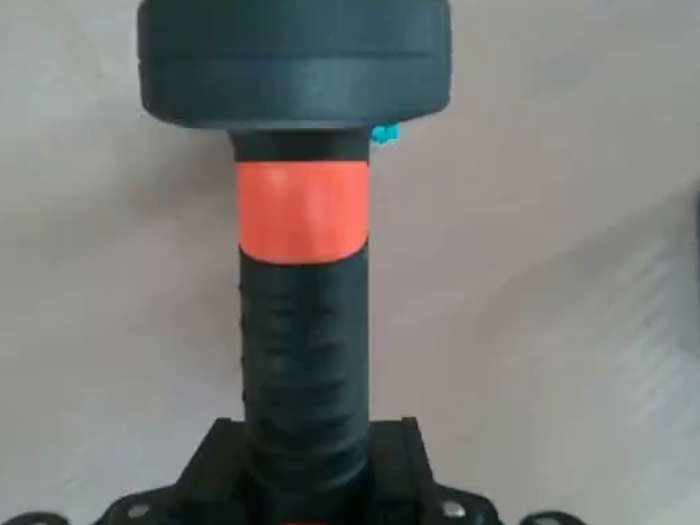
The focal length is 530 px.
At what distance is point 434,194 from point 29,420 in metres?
0.228

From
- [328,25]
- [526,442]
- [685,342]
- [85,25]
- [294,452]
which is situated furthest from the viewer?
[685,342]

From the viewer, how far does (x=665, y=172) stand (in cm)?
33.0

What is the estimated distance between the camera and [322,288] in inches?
3.71

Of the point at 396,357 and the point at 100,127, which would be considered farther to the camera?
the point at 396,357

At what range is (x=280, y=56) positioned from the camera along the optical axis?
0.243 feet

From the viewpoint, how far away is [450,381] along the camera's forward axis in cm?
31.7

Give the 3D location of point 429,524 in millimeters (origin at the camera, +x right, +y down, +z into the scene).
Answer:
(14, 47, 93)

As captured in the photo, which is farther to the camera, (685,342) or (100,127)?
(685,342)

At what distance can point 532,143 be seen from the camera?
0.294m

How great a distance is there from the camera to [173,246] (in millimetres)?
245

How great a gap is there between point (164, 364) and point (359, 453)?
177 millimetres

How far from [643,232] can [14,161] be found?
0.348 m

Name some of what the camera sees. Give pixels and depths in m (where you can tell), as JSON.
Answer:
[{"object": "scanner", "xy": [300, 231], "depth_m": 0.091}, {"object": "packet", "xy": [381, 135]}]

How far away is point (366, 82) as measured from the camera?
78 millimetres

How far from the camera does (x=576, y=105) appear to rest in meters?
0.297

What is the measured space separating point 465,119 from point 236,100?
22.2 centimetres

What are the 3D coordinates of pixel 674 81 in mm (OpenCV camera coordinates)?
(193, -108, 315)
